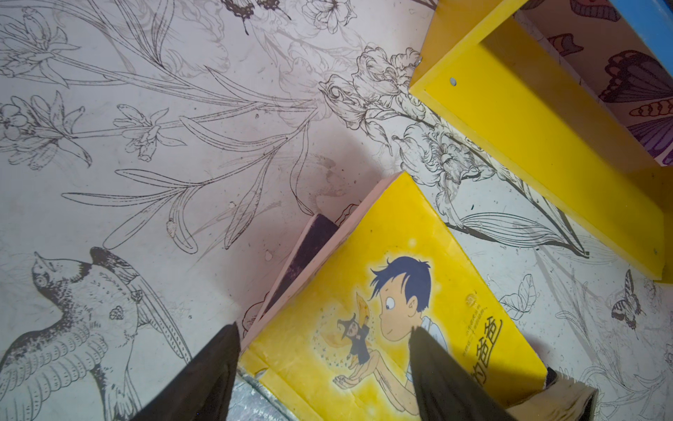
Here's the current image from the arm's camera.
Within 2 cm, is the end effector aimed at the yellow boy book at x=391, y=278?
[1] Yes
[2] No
[2] No

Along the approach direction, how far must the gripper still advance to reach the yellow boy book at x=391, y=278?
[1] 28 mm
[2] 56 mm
[2] 56 mm

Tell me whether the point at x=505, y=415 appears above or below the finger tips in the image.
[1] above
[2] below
[2] below

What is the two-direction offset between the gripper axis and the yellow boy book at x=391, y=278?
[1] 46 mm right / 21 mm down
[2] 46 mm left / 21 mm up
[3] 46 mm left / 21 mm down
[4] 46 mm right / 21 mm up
[1] 46 mm right / 21 mm down

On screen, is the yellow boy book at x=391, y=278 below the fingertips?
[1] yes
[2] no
[2] no

